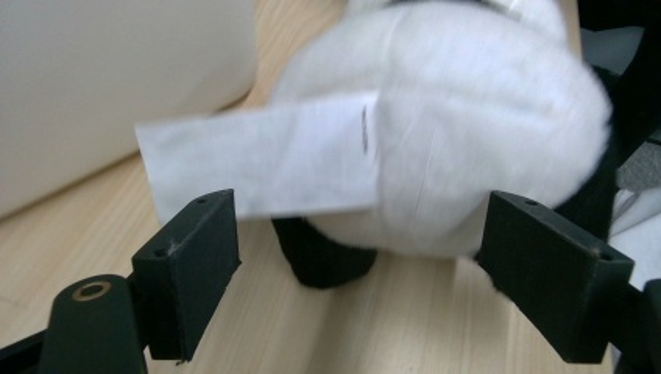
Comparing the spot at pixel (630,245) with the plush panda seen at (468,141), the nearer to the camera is the plush panda seen at (468,141).
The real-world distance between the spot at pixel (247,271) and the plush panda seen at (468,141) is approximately 144 millimeters.
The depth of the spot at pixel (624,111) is 428 millimeters.
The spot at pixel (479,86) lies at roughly 118 millimeters from the camera.
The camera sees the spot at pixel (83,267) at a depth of 194 millimeters.
